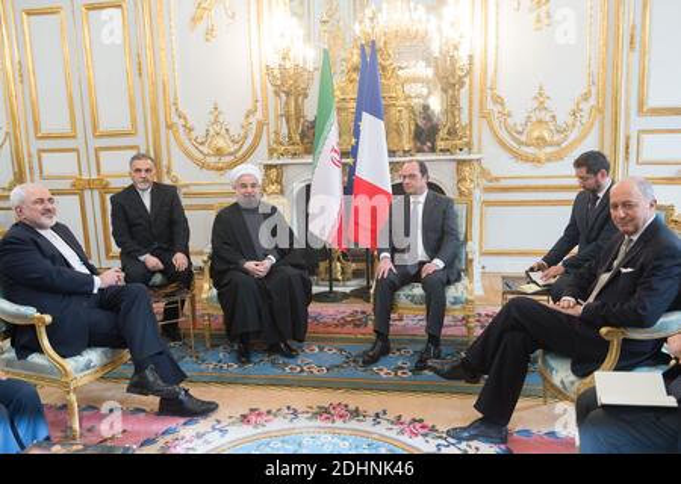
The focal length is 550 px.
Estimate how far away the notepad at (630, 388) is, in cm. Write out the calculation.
Endpoints: (596, 397), (675, 397)
Physical size: about 26.5 cm
Size in the image = 675 - 596 = 79 px
Distance from the camera = focal length * physical size / size in the image = 550 * 26.5 / 79 = 184.5 cm
